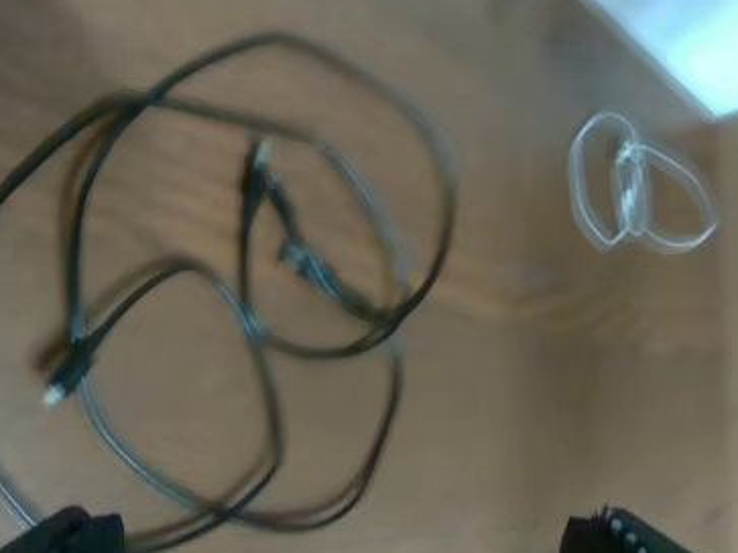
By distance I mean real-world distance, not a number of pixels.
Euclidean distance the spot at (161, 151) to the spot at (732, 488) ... 86.8cm
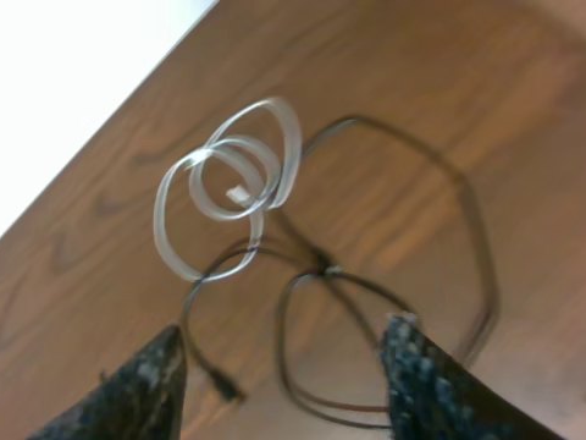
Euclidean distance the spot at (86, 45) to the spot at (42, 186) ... 19.9cm
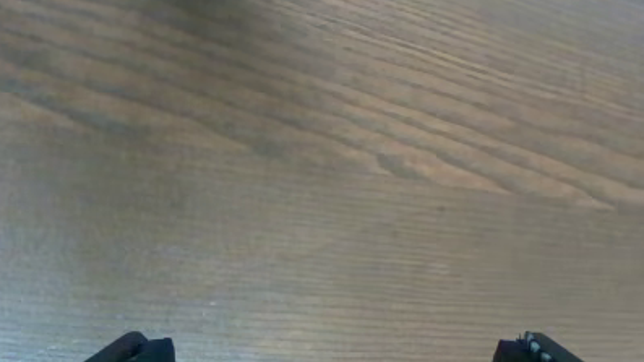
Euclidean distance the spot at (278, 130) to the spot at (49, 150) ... 11.9cm
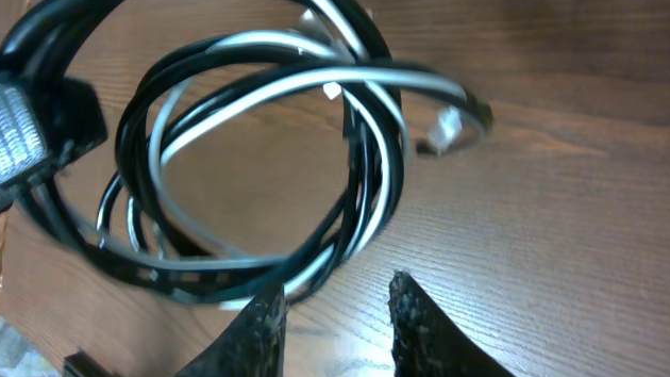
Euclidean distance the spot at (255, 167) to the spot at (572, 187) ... 27.6cm
